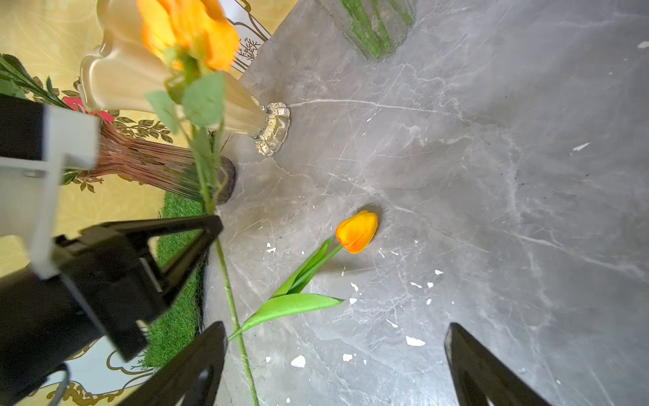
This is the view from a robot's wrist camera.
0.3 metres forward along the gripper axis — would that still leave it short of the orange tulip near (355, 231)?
No.
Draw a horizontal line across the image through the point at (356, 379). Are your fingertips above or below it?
Above.
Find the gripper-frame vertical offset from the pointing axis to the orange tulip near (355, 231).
4.1 centimetres down.
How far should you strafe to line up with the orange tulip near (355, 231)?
2.2 centimetres to the right.
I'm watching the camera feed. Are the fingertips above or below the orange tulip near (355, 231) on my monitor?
Below.
